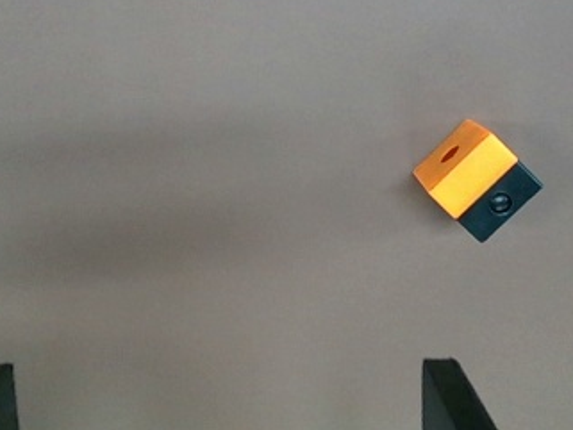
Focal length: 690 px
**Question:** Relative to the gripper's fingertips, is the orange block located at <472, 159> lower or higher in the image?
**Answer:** Higher

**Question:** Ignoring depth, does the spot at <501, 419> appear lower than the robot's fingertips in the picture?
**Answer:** Yes

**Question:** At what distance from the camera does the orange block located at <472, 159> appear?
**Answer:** 56.8 cm

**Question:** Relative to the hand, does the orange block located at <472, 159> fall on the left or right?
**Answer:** Right

